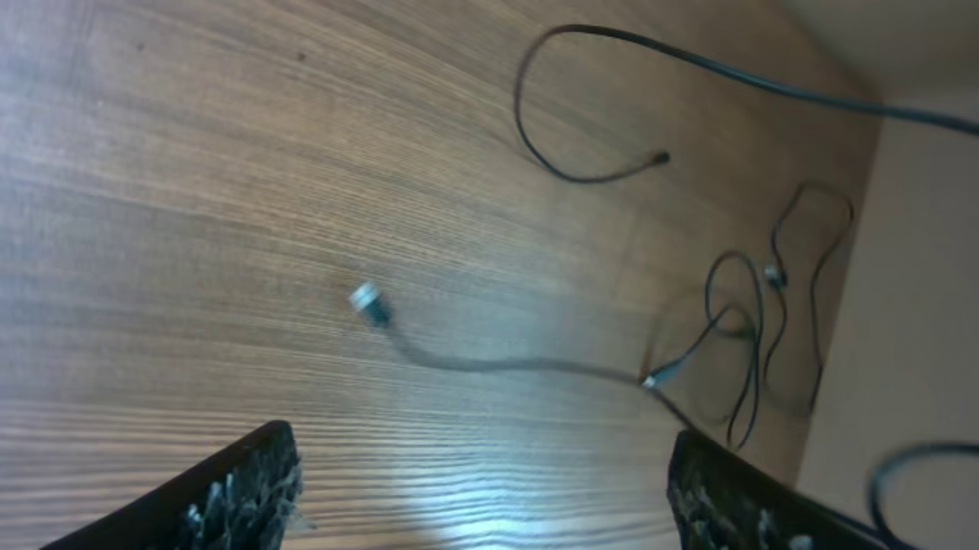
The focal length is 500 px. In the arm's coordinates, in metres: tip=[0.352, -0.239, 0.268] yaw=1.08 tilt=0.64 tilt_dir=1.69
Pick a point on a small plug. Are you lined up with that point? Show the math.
Small plug: pixel (369, 304)
Going straight down, the gripper lands at: (271, 286)
Offset right in the picture ≈ 0.067 m
Offset up in the picture ≈ -0.017 m
Picture right, in the arm's axes = (cos(yaw), sin(yaw)) = (cos(1.08), sin(1.08)) = (0.471, 0.882)
Picture up, in the arm's axes = (-sin(yaw), cos(yaw)) = (-0.882, 0.471)
Move = offset right × picture right + offset up × picture up = 0.067 × (0.471, 0.882) + (-0.017) × (-0.882, 0.471) = (0.047, 0.051) m
New position = tip + move = (0.352, -0.239) + (0.047, 0.051) = (0.399, -0.188) m
Distance to move = √(0.047² + 0.051²) = 0.069 m
Lined up (within 0.02 m)? 0.069 ≥ 0.02, so no
